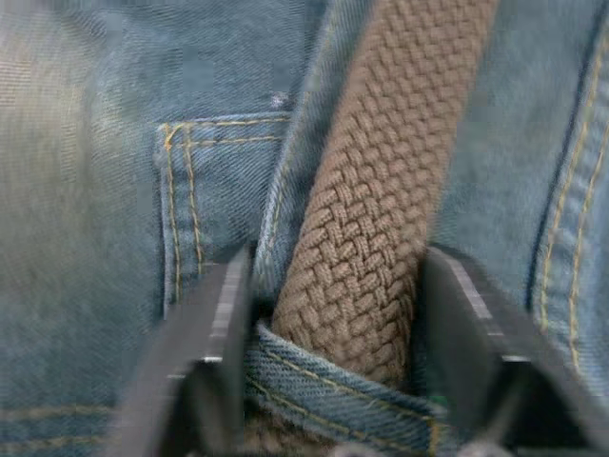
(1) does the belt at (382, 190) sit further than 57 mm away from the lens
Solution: yes
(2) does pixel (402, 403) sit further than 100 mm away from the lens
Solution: no
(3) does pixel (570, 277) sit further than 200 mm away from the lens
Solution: no
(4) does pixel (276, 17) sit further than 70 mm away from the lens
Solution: yes
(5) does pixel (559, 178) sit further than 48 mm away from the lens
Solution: yes
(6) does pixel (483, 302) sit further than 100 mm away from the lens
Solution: no
